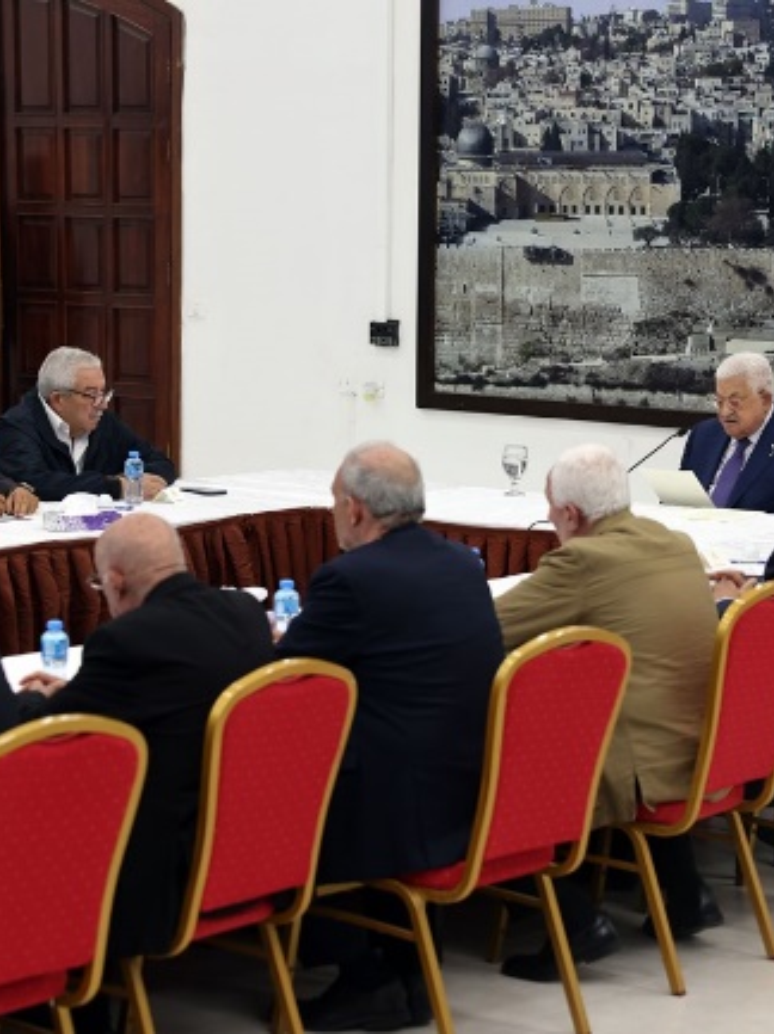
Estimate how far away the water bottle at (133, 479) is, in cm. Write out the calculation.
Opposite edges: (134, 449), (131, 508)
Physical size across the line of sight ~ 18.0 cm
Size in the image = sqrt((134 - 131)**2 + (508 - 449)**2) = 59 px
Focal length ~ 2580 px
Depth = focal length * physical size / size in the image = 2580 * 18.0 / 59 = 787.1 cm
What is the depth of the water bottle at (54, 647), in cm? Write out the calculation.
Opposite edges: (56, 618), (54, 674)
Physical size across the line of sight ~ 11.7 cm
Size in the image = sqrt((56 - 54)**2 + (674 - 618)**2) = 56 px
Depth = focal length * physical size / size in the image = 2580 * 11.7 / 56 = 539.0 cm
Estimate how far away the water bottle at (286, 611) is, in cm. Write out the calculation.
Opposite edges: (279, 579), (279, 638)
Physical size across the line of sight ~ 13.6 cm
Size in the image = 638 - 579 = 59 px
Depth = focal length * physical size / size in the image = 2580 * 13.6 / 59 = 594.7 cm
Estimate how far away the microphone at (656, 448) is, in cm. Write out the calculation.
Opposite edges: (627, 470), (689, 426)
Physical size across the line of sight ~ 31.7 cm
Size in the image = sqrt((689 - 627)**2 + (470 - 426)**2) = 76 px
Depth = focal length * physical size / size in the image = 2580 * 31.7 / 76 = 1076.1 cm
